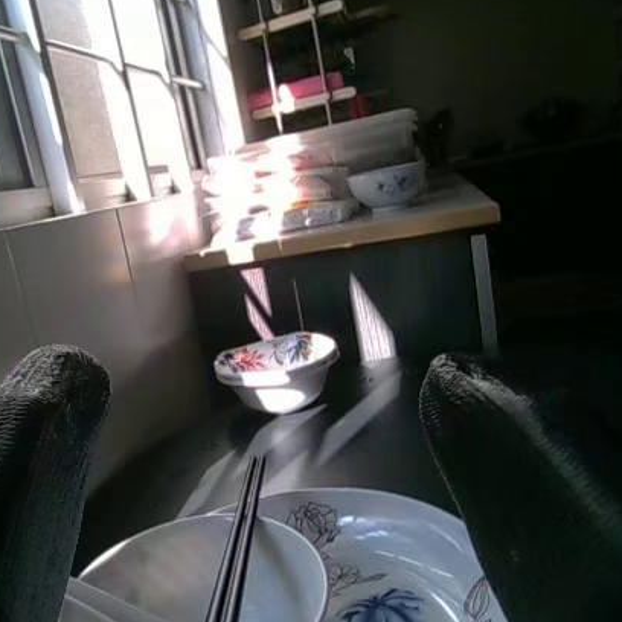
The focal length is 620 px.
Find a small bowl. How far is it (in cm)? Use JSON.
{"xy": [278, 374], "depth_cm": 62.0}
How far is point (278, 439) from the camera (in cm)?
60.3
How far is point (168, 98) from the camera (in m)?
1.032
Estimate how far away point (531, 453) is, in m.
0.072
